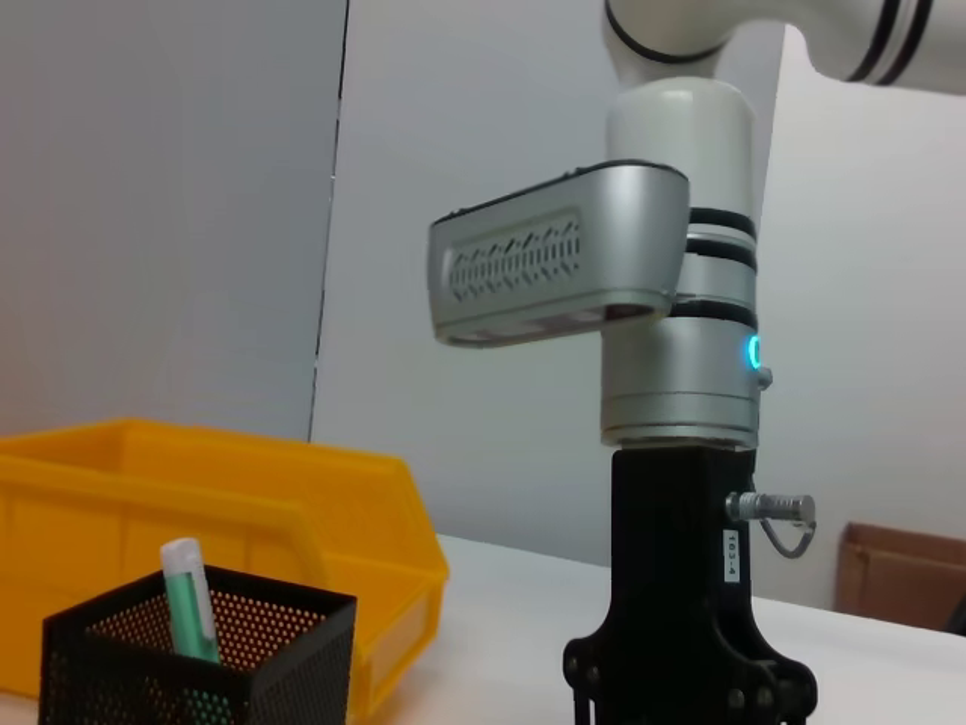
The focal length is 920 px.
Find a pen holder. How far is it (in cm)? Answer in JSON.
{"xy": [115, 671], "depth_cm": 27.0}
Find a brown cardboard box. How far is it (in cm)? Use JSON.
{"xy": [900, 577], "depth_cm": 241.2}
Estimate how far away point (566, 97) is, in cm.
85.0
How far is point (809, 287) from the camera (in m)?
2.725
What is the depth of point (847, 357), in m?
2.731
